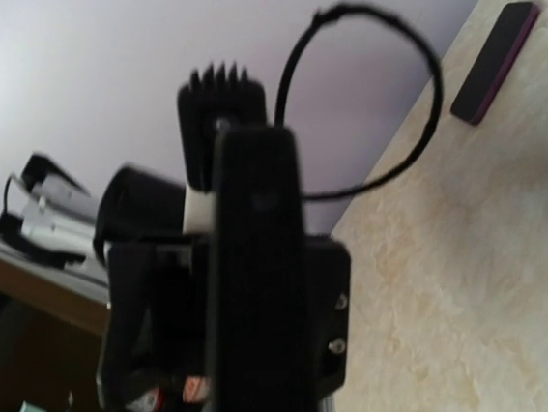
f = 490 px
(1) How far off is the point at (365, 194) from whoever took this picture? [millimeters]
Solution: The depth is 728 millimeters.
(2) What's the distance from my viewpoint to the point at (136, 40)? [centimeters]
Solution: It's roughly 70.2 centimeters from the lens.
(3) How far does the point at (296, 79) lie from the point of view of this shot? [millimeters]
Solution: 726 millimeters or so.
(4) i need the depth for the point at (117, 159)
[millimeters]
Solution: Looks like 807 millimeters.
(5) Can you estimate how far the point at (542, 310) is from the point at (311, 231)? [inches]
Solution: roughly 21.9 inches
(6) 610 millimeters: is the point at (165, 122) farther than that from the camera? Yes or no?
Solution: Yes.
